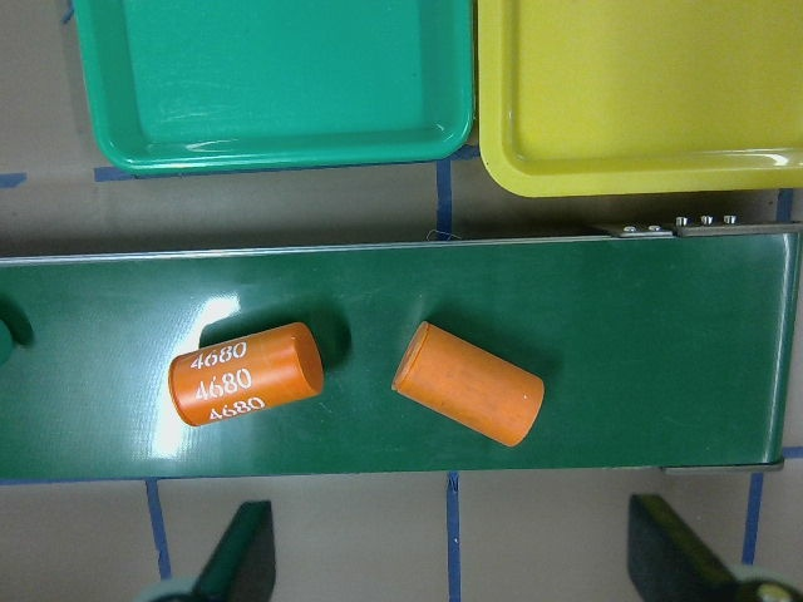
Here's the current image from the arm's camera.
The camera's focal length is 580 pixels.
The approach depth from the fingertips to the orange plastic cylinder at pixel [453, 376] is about 17.8 centimeters.
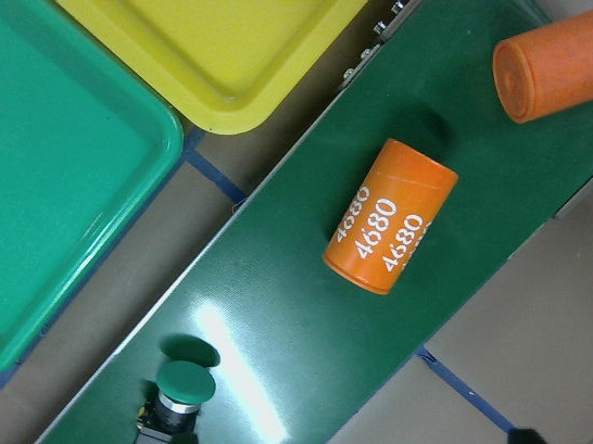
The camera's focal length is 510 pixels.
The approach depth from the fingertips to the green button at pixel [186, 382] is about 16.5 centimeters.
